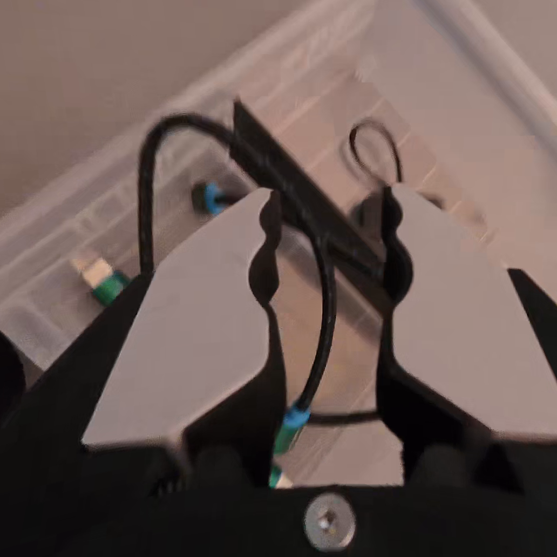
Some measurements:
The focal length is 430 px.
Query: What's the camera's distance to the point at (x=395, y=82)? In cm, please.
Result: about 30.7 centimeters
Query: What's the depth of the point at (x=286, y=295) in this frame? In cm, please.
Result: about 30.0 centimeters
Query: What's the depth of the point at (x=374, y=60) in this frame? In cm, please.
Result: about 30.4 centimeters
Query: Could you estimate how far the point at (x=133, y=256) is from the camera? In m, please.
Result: about 0.283 meters
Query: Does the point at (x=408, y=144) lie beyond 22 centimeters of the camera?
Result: yes
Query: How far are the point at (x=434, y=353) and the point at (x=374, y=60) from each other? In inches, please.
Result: about 11.6 inches
